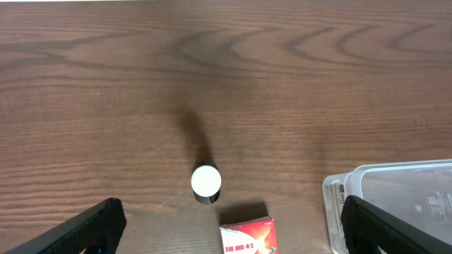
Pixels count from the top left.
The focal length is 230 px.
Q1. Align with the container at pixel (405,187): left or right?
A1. right

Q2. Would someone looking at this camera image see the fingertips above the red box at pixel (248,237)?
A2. yes

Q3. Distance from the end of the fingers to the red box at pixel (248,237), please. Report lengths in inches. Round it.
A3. 9 inches

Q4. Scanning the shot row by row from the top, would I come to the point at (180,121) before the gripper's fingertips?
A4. yes

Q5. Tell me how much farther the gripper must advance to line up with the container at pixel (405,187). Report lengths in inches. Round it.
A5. 8 inches

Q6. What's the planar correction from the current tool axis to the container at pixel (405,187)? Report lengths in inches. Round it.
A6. right 11 inches, then down 7 inches

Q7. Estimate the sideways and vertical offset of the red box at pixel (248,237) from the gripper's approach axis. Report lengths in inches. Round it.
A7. right 1 inch, then down 7 inches

